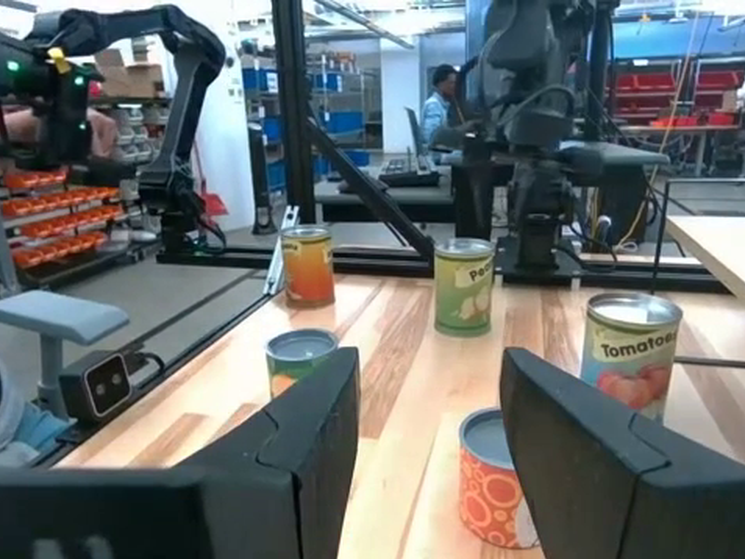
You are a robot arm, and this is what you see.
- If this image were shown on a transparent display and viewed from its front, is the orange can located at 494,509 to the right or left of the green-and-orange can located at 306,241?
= right
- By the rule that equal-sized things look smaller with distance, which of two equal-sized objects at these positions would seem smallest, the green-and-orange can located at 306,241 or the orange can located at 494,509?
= the green-and-orange can
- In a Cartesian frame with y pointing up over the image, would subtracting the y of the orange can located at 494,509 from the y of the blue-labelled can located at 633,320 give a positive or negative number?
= positive
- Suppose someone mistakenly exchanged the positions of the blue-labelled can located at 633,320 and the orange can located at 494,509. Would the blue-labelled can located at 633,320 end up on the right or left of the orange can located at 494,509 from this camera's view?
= left
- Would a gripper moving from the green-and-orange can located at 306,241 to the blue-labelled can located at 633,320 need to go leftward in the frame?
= no
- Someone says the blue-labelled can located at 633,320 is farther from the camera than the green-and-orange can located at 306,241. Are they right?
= no
